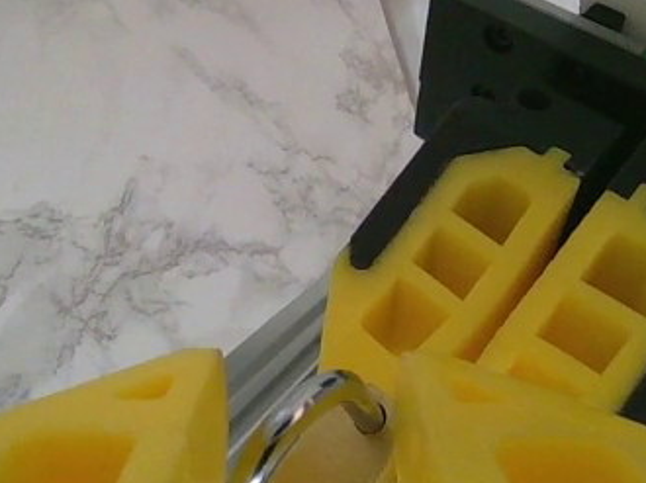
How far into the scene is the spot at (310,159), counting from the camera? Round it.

52 cm from the camera.

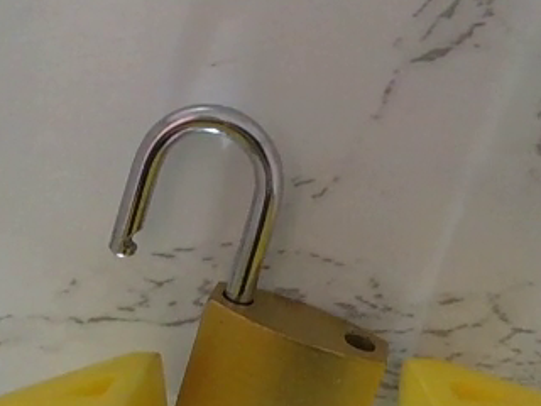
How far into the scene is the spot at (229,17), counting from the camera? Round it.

9 cm from the camera.

